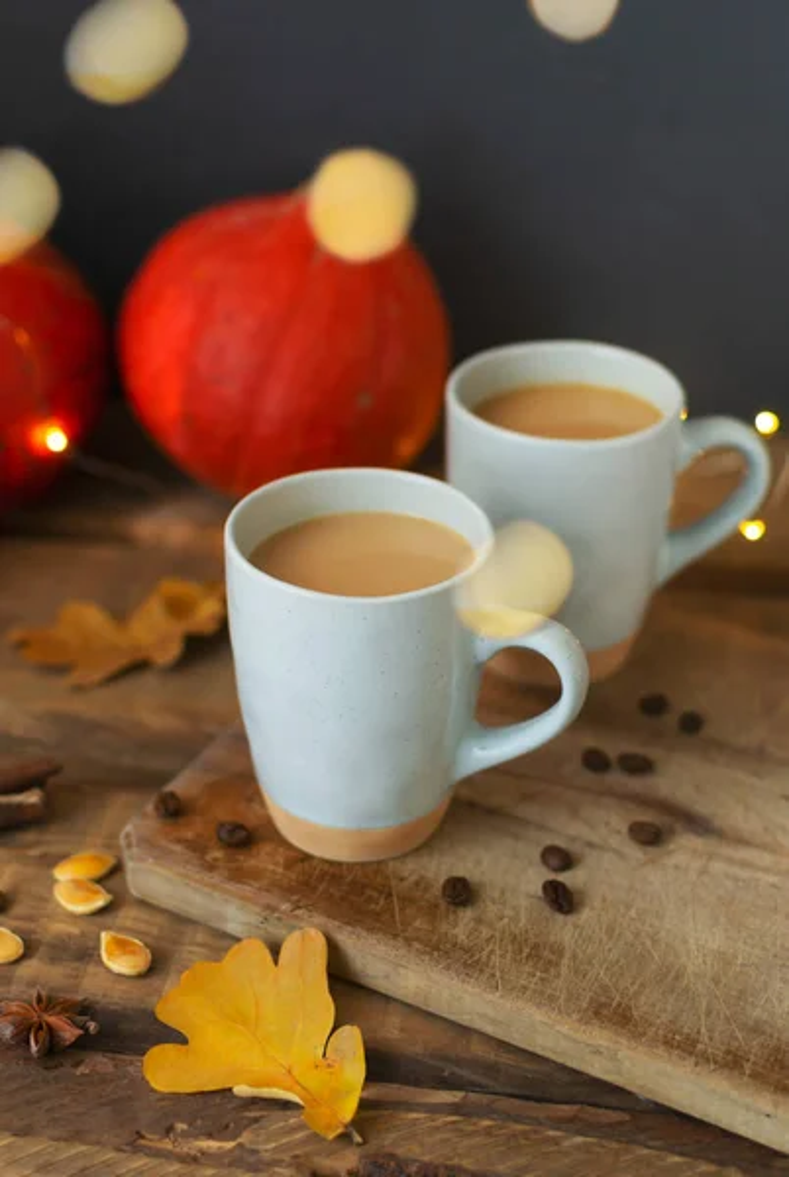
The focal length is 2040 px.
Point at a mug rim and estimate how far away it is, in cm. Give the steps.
Location: (360, 475)
Edges: (224, 530), (493, 538)
Size in pixels = √((493 - 224)² + (538 - 530)²) = 269 px
True size ≈ 8.5 cm
Distance = focal length × true size / size in pixels = 2040 × 8.5 / 269 = 64.5 cm
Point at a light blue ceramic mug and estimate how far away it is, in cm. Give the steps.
Location: (371, 677)
Edges: (328, 473), (407, 850)
Size in pixels = √((407 - 328)² + (850 - 473)²) = 385 px
True size ≈ 12.3 cm
Distance = focal length × true size / size in pixels = 2040 × 12.3 / 385 = 65.2 cm
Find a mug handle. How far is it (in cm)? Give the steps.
Location: (538, 726)
Edges: (458, 779), (572, 634)
Size in pixels = √((572 - 458)² + (779 - 634)²) = 184 px
True size ≈ 6.0 cm
Distance = focal length × true size / size in pixels = 2040 × 6.0 / 184 = 66.5 cm
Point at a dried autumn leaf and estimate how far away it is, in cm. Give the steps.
Location: (263, 1032)
Edges: (163, 997), (364, 1068)
Size in pixels = √((364 - 163)² + (1068 - 997)²) = 213 px
True size ≈ 6.5 cm
Distance = focal length × true size / size in pixels = 2040 × 6.5 / 213 = 62.3 cm
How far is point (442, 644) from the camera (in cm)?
64.0
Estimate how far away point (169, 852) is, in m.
0.68
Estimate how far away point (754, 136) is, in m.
0.89
